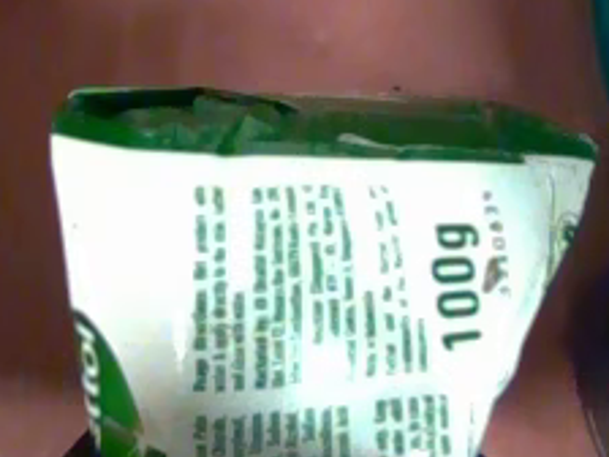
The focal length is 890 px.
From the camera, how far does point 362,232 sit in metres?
0.068

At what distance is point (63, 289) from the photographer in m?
0.163

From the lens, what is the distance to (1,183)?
162 millimetres

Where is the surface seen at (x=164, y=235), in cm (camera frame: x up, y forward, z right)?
(0.0, 6.5, -1.0)

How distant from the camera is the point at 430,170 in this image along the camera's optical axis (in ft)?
0.230

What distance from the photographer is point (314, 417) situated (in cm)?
6.9

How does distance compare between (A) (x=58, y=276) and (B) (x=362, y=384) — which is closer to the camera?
(B) (x=362, y=384)

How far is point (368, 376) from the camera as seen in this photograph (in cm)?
7.0

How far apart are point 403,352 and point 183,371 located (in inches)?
0.68

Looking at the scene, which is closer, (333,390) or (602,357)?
(333,390)

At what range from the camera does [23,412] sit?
161mm

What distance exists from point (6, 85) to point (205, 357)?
114 mm

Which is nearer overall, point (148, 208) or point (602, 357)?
point (148, 208)

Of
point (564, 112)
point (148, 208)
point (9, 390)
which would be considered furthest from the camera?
point (564, 112)

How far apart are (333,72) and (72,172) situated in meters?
0.116

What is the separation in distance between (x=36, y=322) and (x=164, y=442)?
103 mm

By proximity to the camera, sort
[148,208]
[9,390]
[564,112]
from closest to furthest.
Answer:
[148,208]
[9,390]
[564,112]

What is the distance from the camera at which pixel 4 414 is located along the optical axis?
0.525 feet

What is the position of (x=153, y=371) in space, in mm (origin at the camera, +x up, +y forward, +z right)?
(-10, 66, -11)

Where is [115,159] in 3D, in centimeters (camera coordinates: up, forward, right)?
(0.5, 6.3, -1.4)

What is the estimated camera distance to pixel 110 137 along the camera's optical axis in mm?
64
